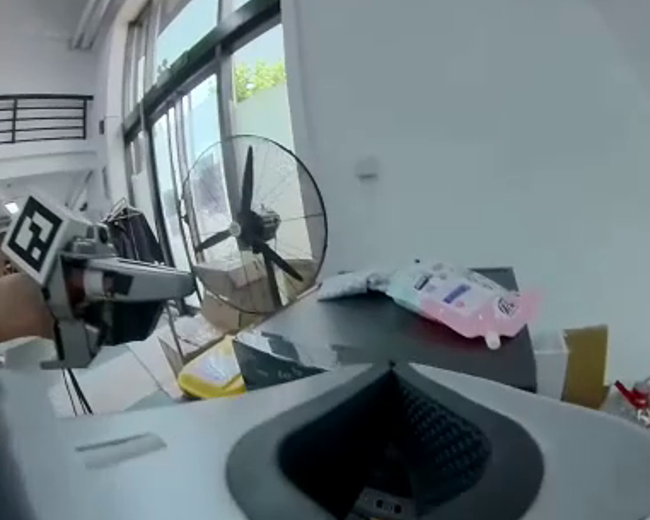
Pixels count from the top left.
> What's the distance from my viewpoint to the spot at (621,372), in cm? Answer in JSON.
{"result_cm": 57.6}
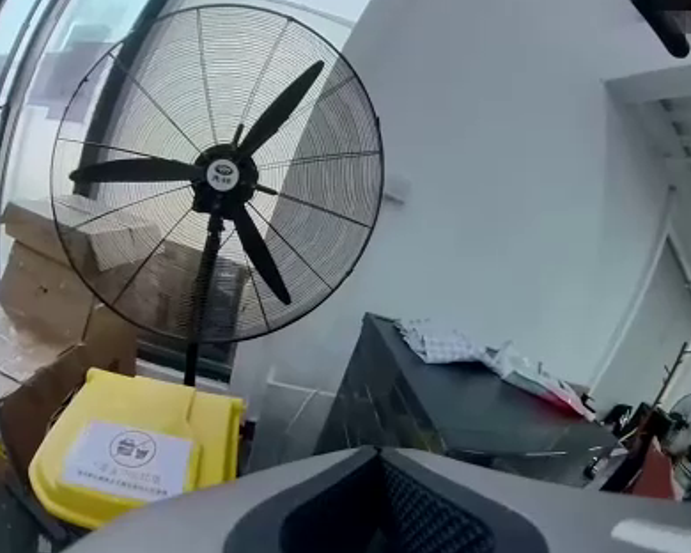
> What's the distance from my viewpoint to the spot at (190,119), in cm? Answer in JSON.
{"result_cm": 52.2}
